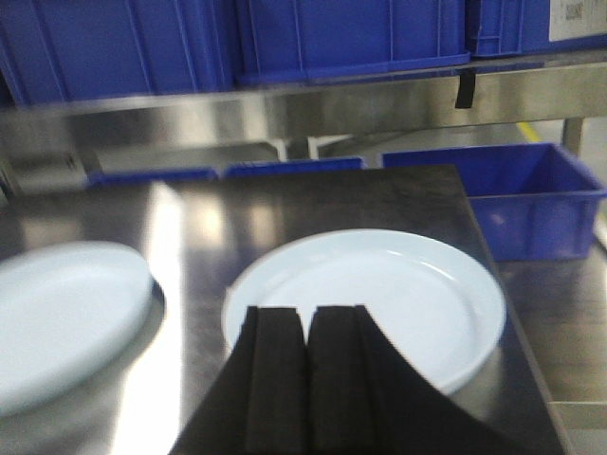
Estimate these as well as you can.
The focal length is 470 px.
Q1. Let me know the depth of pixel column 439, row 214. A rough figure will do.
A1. 453 mm

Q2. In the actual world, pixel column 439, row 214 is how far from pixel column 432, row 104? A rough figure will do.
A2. 151 mm

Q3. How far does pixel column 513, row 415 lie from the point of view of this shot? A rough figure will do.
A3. 249 mm

